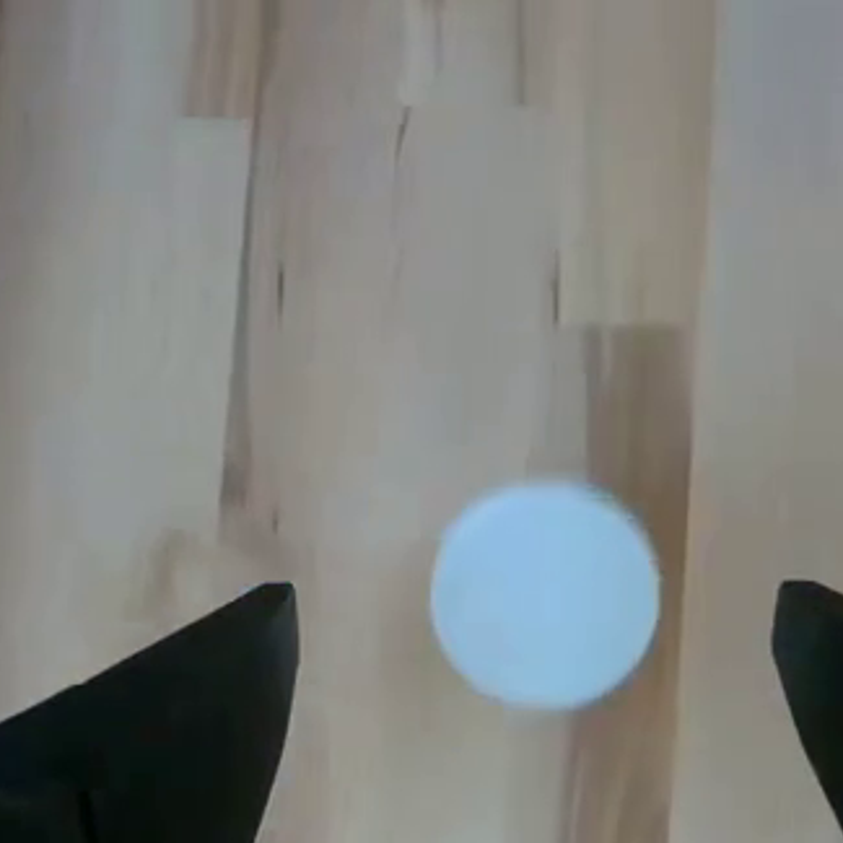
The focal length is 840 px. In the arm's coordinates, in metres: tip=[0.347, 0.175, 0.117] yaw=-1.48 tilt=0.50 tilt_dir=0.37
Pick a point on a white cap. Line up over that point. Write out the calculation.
White cap: pixel (546, 569)
Spot straight below the gripper: (564, 608)
Offset right in the image ~ -0.003 m
Offset up in the image ~ 0.007 m
Image right, in the arm's axes = (cos(yaw), sin(yaw)) = (cos(-1.48), sin(-1.48)) = (0.091, -0.996)
Image up, in the arm's axes = (-sin(yaw), cos(yaw)) = (0.996, 0.091)
Move = offset right * image right + offset up * image up = -0.003 * (0.091, -0.996) + 0.007 * (0.996, 0.091) = (0.007, 0.004) m
Goal = tip + move = (0.347, 0.175) + (0.007, 0.004) = (0.354, 0.179) m
Distance to move = sqrt(0.007**2 + 0.004**2) = 0.008 m
Lined up already (within 0.02 m)? 0.008 < 0.02, so yes
